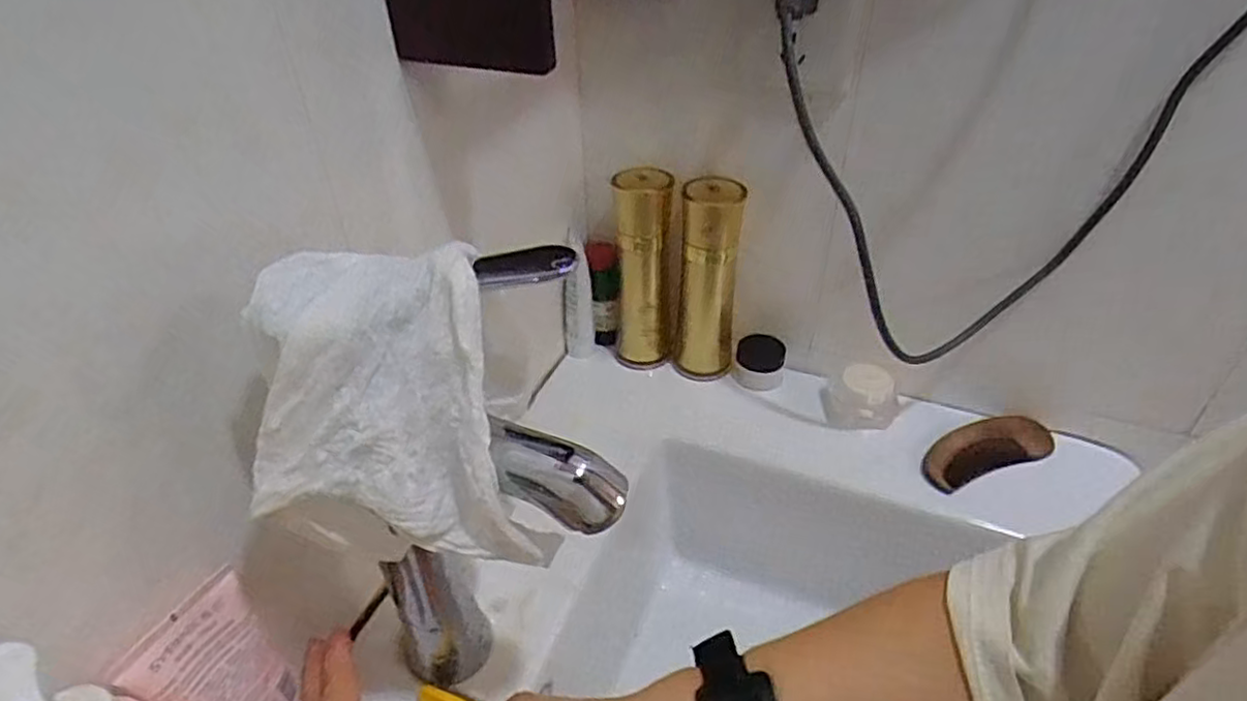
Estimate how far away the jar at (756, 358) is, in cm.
65.3
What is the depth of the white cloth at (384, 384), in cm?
28.9
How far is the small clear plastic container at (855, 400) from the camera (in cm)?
61.6
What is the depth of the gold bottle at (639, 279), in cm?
63.5
